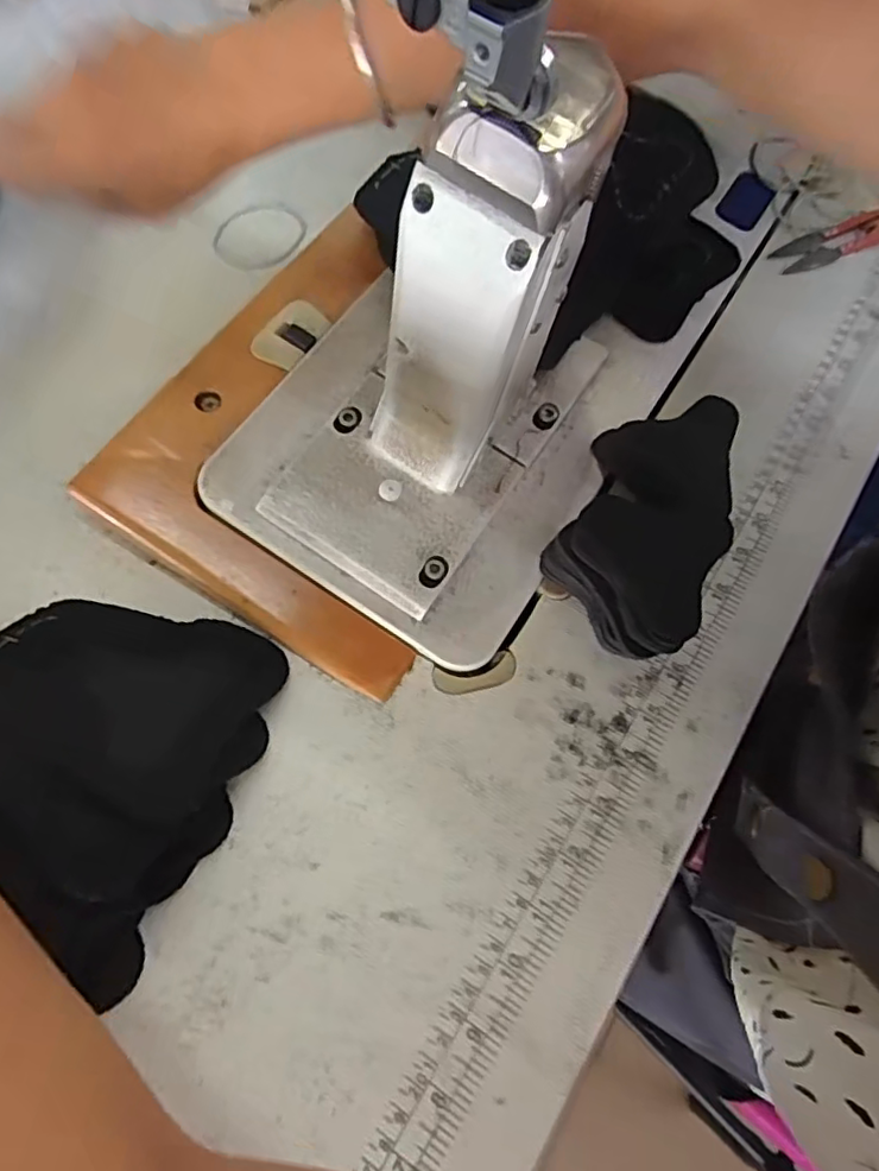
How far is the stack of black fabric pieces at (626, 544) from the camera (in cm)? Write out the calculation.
Opposite edges: (719, 396), (619, 656)
True span ~ 14.0 cm
Apparent span = sqrt((719 - 619)**2 + (656 - 396)**2) = 279 px
Focal length ~ 680 px
Depth = focal length * true span / apparent span = 680 * 14.0 / 279 = 34.1 cm
